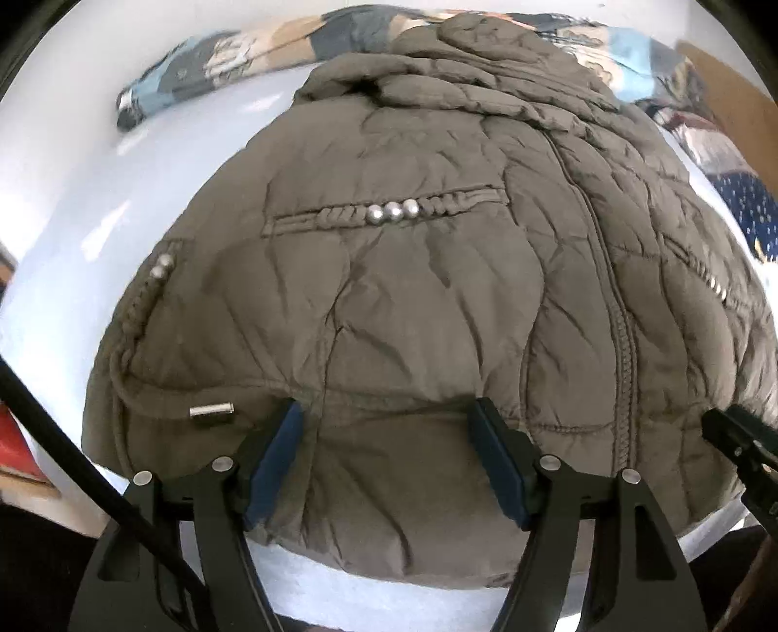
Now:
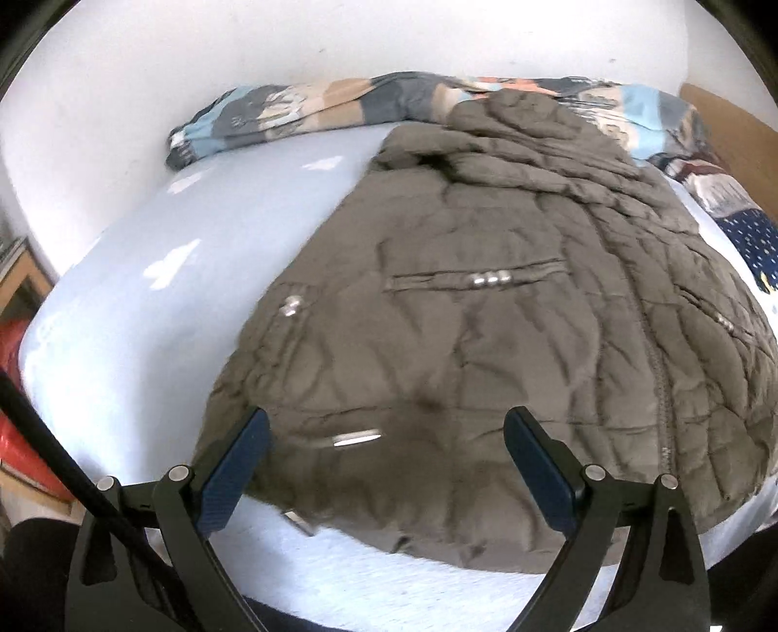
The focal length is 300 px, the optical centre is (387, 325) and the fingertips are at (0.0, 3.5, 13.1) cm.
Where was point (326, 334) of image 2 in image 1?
[187, 298]
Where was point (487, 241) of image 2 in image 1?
[399, 165]
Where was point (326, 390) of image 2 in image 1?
[177, 365]
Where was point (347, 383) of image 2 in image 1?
[199, 356]
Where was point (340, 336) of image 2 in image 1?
[200, 299]
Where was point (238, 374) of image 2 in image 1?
[106, 349]
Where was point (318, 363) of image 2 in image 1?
[173, 333]
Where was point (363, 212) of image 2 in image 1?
[267, 147]
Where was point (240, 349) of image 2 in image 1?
[113, 321]
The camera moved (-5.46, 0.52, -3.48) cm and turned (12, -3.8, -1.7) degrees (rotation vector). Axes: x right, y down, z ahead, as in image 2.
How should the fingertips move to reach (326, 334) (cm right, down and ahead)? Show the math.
Same point in image 1: (187, 298)
Lens distortion: too large to triangulate
Depth ≈ 16.2 cm
Right of the camera = (x - centre x) · depth / focal length = (326 - 387) · 16.2 / 300 = -3.3 cm
Down from the camera = (y - centre y) · depth / focal length = (334 - 325) · 16.2 / 300 = 0.5 cm
From the fingertips = (right, down, depth) - fingertips = (-3.3, 0.5, 16.2) - (0.0, 3.5, 13.1) = (-3.3, -3.0, 3.1) cm
Is that point where the fingertips would close? no
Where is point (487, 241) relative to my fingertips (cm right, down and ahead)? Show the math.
Same point in image 1: (399, 165)
Lens distortion: too large to triangulate
Depth ≈ 21.1 cm
Right of the camera ≈ 7.5 cm
Down from the camera ≈ -6.3 cm
From the fingertips = (right, down, depth) - fingertips = (7.5, -6.3, 21.1) - (0.0, 3.5, 13.1) = (7.5, -9.8, 8.0) cm
Is that point where the fingertips would close? no
